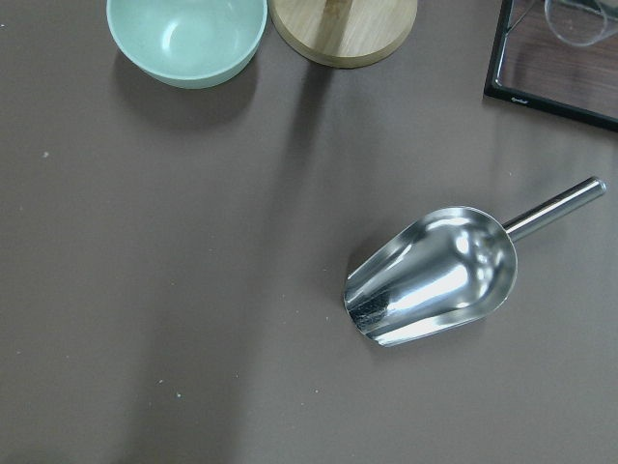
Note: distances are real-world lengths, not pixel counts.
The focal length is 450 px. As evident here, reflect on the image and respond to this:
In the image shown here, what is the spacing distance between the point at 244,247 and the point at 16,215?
0.20 meters

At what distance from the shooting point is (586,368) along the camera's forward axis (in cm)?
40.5

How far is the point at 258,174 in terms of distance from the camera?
16.34 inches

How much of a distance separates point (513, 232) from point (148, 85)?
0.36m

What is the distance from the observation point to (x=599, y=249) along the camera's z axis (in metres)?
0.42

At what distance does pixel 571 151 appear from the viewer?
440 mm

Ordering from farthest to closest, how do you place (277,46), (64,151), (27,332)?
(277,46) → (64,151) → (27,332)

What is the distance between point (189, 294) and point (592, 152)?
1.348 ft

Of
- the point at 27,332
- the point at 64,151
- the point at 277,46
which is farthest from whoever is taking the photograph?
the point at 277,46

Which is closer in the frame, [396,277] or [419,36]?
[396,277]

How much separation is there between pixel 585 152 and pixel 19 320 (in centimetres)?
54.7

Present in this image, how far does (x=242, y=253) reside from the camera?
402 millimetres

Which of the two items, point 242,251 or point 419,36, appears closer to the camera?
point 242,251

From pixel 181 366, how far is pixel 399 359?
19.0 cm

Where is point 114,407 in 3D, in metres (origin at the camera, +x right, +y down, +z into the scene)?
(-0.165, 0.149, 0.375)

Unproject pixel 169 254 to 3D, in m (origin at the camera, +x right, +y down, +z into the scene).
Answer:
(-0.126, 0.021, 0.398)

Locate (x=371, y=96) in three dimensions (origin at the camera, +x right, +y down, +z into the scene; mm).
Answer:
(59, -131, 435)

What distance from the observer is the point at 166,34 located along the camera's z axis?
16.51 inches

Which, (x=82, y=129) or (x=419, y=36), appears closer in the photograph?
(x=82, y=129)

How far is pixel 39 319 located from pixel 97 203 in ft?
0.36

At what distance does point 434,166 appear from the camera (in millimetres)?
428

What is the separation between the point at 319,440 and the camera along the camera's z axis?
0.38m

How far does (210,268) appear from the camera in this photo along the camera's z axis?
1.308ft
